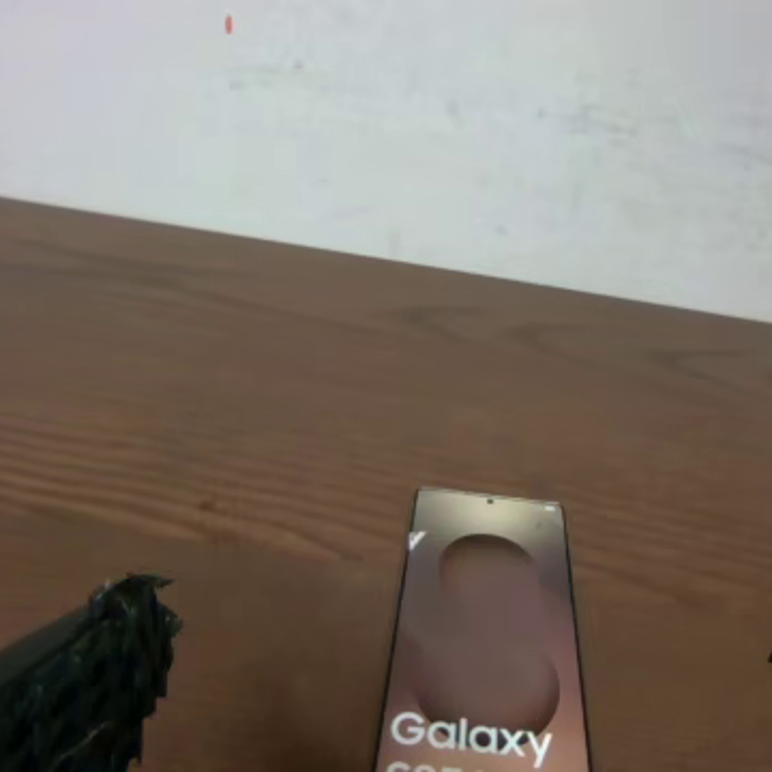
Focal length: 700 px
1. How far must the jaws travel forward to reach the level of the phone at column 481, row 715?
0.11 metres from the fingertips.
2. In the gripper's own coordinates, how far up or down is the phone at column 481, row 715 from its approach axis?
Move the gripper 0.15 metres down.
